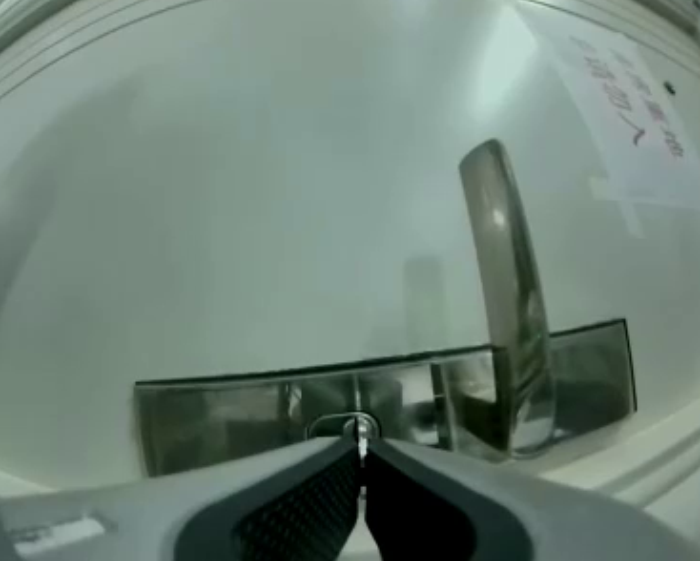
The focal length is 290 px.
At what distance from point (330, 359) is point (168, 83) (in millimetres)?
277

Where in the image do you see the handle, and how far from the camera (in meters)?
(506, 302), 0.102 meters

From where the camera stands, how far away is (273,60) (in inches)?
8.43

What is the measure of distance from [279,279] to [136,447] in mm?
137

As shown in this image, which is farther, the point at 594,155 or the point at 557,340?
the point at 594,155

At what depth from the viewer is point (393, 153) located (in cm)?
18.8

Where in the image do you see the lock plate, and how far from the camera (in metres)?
[231, 416], 0.141 metres

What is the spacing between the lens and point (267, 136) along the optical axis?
0.631 ft

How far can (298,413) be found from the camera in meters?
0.14

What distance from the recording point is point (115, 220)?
17.7 centimetres

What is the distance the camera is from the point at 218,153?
189 mm

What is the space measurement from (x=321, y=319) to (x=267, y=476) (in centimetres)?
9.4

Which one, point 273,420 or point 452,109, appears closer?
point 273,420

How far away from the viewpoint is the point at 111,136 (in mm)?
197

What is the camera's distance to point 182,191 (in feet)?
0.60

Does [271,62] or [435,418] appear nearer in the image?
[435,418]

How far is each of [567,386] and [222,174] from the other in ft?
0.87

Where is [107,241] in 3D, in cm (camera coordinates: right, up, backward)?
(-17.3, 2.9, -17.3)

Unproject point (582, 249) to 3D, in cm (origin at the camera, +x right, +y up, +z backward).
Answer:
(16.6, 2.4, -17.1)

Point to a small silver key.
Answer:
[363, 434]
